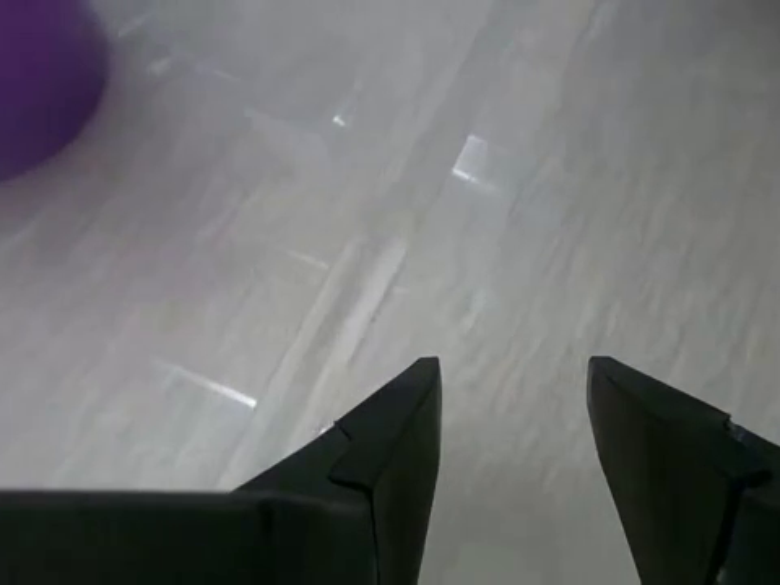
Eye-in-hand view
Estimate how far the purple bucket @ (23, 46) sits to the left or right of the gripper tips. I need it in cm. Positive means right.
-15.1
Would the hand remain short of the purple bucket following a 20 centimeters forward move along its axis? (yes/no)
no
In camera terms, does the TCP go up or down to point at the purple bucket?
up
